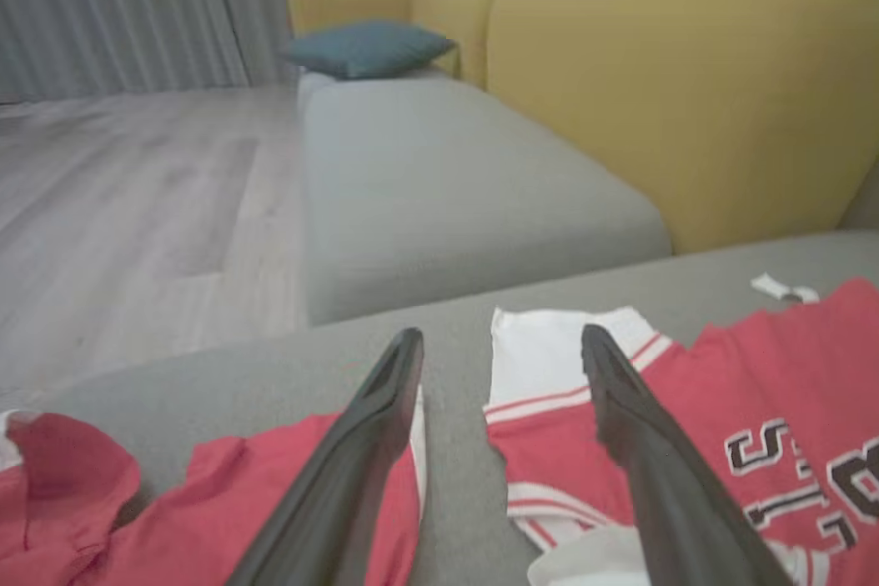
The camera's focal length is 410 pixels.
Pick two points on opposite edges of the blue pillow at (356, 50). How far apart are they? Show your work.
Actual span ≈ 62.5 cm
Edges: (282, 54), (456, 45)
Span in pixels = √((456 - 282)² + (54 - 45)²) = 174 px
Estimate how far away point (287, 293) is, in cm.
100.1
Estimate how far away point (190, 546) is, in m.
0.191
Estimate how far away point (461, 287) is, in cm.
53.8
